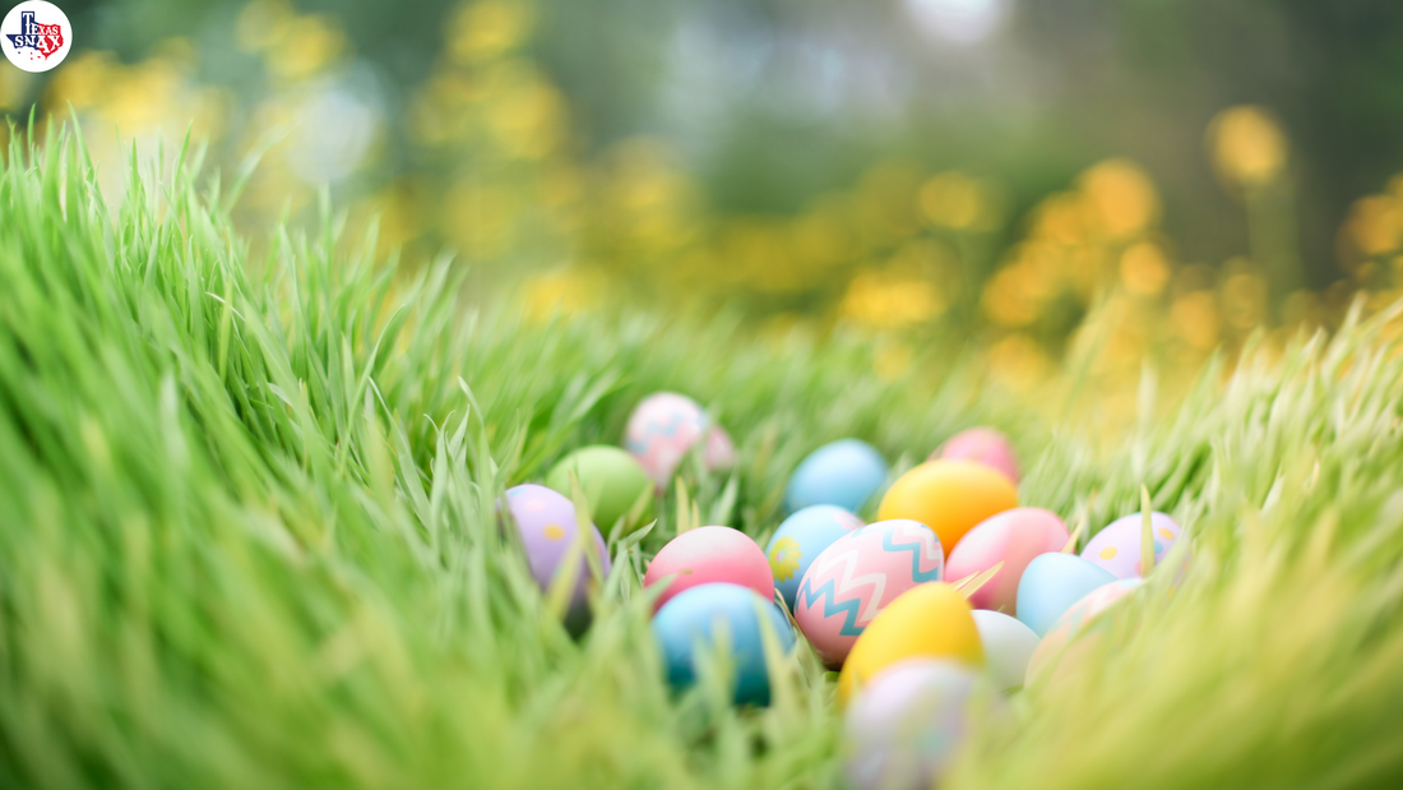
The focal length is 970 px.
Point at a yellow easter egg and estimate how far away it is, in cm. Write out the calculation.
Pixel: (913, 634)
Endpoints: (838, 677), (968, 609)
Apparent span = sqrt((968 - 838)**2 + (677 - 609)**2) = 147 px
Real span ~ 4.5 cm
Depth = focal length * real span / apparent span = 970 * 4.5 / 147 = 29.7 cm
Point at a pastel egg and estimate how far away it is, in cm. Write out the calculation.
Pixel: (864, 582)
Endpoints: (804, 633), (926, 526)
Apparent span = sqrt((926 - 804)**2 + (633 - 526)**2) = 162 px
Real span ~ 5.9 cm
Depth = focal length * real span / apparent span = 970 * 5.9 / 162 = 35.3 cm
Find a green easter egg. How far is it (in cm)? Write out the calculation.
Pixel: (606, 483)
Endpoints: (560, 460), (651, 508)
Apparent span = sqrt((651 - 560)**2 + (508 - 460)**2) = 103 px
Real span ~ 4.5 cm
Depth = focal length * real span / apparent span = 970 * 4.5 / 103 = 42.4 cm
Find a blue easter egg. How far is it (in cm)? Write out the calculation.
Pixel: (702, 629)
Endpoints: (653, 618), (787, 651)
Apparent span = sqrt((787 - 653)**2 + (651 - 618)**2) = 138 px
Real span ~ 4.4 cm
Depth = focal length * real span / apparent span = 970 * 4.4 / 138 = 30.9 cm
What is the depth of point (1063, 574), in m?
0.344
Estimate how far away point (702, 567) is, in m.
0.348
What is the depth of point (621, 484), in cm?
42.2
